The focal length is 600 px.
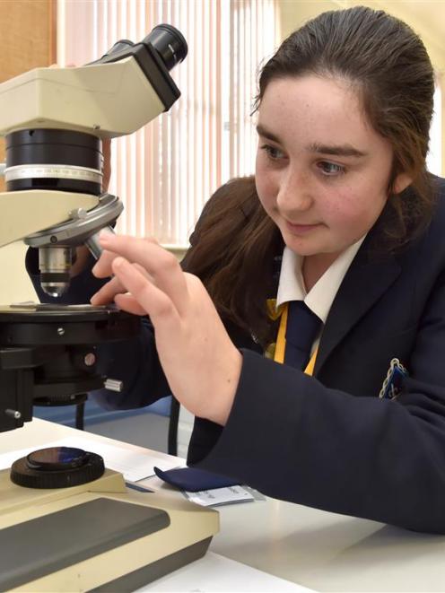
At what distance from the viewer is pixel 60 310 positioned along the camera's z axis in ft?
1.89

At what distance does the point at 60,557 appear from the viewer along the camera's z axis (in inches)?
18.8

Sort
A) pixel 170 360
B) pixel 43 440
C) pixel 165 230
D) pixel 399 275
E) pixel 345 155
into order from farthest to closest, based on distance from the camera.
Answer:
1. pixel 165 230
2. pixel 43 440
3. pixel 399 275
4. pixel 345 155
5. pixel 170 360

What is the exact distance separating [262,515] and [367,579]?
6.9 inches

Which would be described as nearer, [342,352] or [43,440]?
[342,352]

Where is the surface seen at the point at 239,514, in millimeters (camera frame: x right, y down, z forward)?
(21, 262, 716)

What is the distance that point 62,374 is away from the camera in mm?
597

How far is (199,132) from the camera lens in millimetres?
3035

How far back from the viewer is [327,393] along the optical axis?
574 mm

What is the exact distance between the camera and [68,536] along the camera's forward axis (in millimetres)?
512

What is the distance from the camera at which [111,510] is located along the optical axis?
0.57 meters

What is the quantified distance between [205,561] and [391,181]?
52 centimetres

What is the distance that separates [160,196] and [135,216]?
18cm

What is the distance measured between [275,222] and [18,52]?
164cm

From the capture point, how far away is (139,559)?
0.53 metres

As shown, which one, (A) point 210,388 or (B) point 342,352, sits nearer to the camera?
(A) point 210,388

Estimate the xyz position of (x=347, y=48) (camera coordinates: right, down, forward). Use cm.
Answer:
(16, -32, 76)

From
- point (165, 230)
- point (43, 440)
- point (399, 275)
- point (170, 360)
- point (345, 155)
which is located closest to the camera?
point (170, 360)

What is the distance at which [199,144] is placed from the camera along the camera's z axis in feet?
9.98

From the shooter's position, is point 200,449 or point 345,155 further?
point 345,155

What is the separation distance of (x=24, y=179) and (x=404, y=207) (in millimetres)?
558

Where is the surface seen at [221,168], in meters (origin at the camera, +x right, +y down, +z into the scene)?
(-0.01, -0.69, 3.20)

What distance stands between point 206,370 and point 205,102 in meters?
2.76
